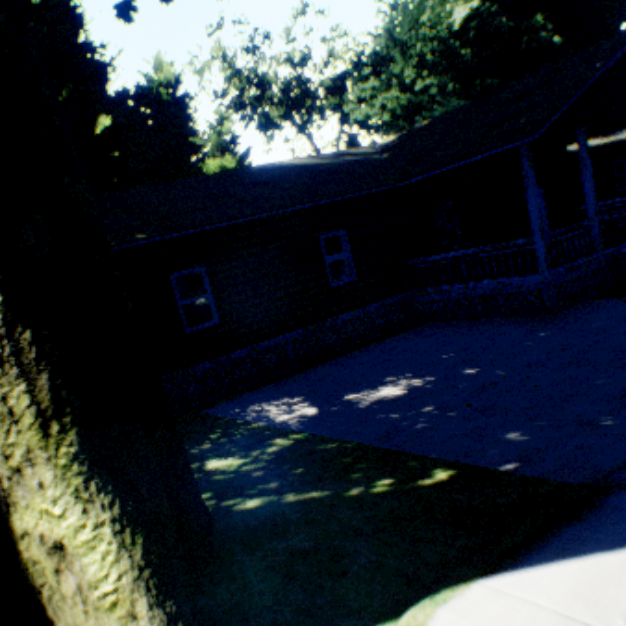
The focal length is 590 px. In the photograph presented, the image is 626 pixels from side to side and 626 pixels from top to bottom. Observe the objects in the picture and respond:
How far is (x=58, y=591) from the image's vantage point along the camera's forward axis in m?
4.91

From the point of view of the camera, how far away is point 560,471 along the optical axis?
722 cm

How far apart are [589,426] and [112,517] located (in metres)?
6.53

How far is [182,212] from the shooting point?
15.9 metres

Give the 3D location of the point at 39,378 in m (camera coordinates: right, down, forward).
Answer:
(-2.45, 0.60, 5.01)

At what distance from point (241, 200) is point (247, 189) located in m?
1.69

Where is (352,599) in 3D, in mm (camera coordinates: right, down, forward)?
(354, 2733, 5446)

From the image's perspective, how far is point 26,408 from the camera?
4.95 meters

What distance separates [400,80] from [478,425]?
1848 inches

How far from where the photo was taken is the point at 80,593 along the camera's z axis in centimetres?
461

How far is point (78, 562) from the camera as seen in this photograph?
4.63m

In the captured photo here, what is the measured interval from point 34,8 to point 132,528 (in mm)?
18780

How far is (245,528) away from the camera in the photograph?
744 cm

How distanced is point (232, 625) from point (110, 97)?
213 ft

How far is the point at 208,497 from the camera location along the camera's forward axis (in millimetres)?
8804

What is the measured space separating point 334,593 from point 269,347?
457 inches

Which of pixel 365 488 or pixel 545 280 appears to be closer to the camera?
pixel 365 488

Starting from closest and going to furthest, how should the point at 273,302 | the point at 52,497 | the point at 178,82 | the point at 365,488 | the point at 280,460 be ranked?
1. the point at 52,497
2. the point at 365,488
3. the point at 280,460
4. the point at 273,302
5. the point at 178,82

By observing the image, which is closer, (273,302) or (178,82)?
(273,302)

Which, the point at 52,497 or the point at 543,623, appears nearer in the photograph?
the point at 543,623

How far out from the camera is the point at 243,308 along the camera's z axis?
16.4 meters

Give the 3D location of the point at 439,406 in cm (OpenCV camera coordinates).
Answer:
(218, 173, 1074)

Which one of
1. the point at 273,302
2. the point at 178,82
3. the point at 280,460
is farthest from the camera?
the point at 178,82
